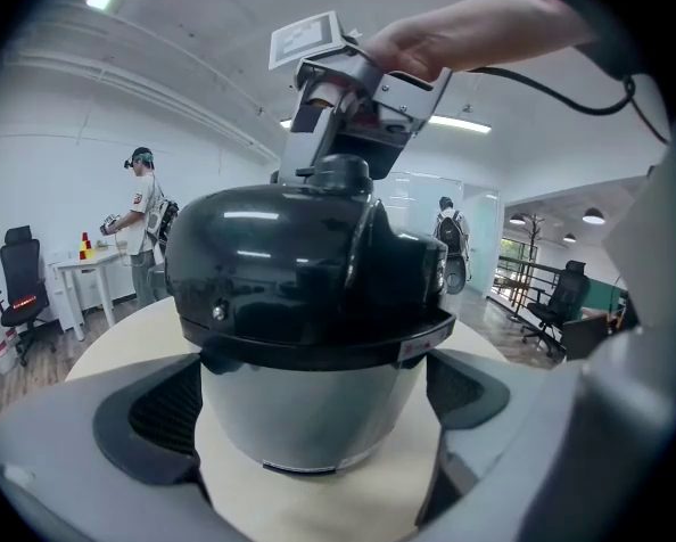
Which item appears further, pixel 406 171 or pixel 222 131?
pixel 406 171

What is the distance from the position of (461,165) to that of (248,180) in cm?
493.0

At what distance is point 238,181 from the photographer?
325.2 cm

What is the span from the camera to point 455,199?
10.734 ft

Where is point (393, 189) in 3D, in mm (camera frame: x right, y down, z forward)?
(1236, -1800, 3537)

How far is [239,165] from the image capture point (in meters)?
3.184

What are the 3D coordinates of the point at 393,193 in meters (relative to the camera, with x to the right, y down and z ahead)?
(1.234, -1.724, 3.552)

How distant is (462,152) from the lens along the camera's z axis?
297.8 centimetres

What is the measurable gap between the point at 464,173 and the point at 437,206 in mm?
1053

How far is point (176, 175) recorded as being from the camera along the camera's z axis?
1.926 metres

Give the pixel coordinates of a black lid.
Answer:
(295, 270)

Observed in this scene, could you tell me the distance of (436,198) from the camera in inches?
132.59

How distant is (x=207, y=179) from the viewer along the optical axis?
2.527 meters

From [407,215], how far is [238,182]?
12.698 feet

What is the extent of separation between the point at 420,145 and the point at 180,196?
4868 mm

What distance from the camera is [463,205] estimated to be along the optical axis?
10.668ft
